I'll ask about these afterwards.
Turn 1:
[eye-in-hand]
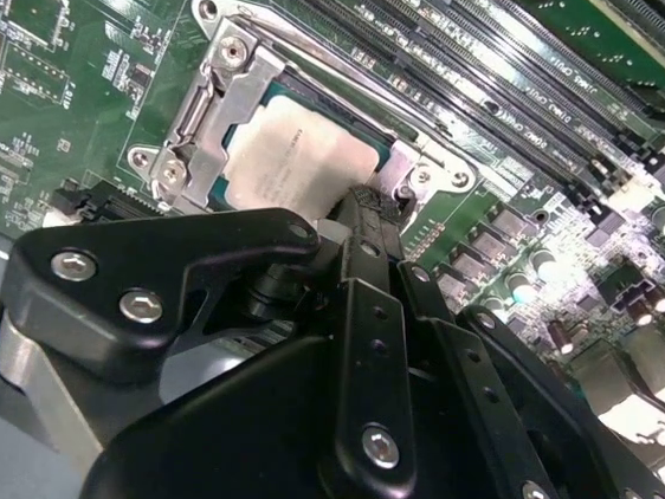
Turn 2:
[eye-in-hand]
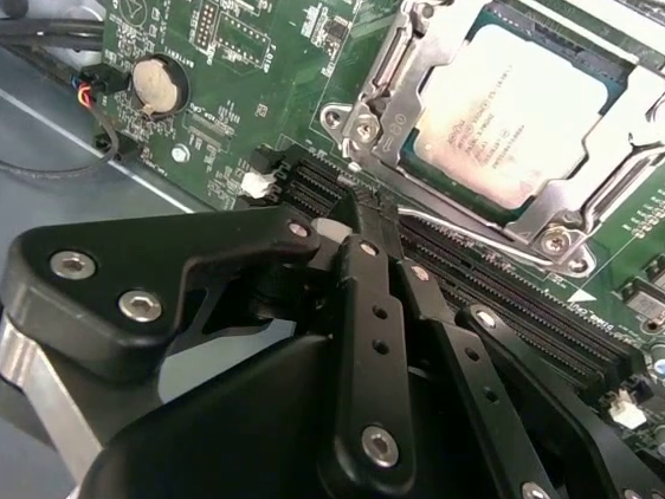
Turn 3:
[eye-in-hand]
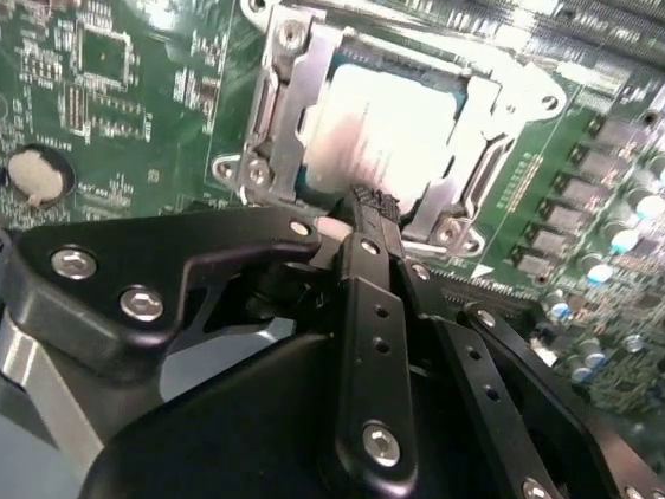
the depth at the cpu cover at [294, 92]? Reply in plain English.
Close to 143 millimeters.

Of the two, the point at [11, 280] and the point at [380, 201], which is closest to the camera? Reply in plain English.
It looks like the point at [11, 280] is nearer.

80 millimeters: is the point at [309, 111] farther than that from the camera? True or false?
True

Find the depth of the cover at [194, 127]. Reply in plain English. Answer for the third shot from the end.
The depth is 149 millimeters.

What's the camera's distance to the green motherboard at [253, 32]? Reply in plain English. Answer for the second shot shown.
Maybe 154 millimeters.

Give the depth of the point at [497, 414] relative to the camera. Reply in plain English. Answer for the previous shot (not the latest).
It's roughly 79 millimeters from the lens.

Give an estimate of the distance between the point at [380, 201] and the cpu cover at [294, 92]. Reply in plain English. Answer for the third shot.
The distance is about 44 millimeters.

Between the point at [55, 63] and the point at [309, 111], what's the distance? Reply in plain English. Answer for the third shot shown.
That's roughly 86 millimeters.

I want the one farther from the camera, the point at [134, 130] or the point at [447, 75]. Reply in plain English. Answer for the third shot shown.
The point at [134, 130].

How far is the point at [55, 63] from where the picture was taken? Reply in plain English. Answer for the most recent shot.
It's about 152 millimeters away.

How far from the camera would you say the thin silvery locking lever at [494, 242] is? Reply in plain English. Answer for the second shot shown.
156 millimeters or so.

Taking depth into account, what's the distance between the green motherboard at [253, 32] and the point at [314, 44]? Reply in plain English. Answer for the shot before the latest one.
approx 22 millimeters

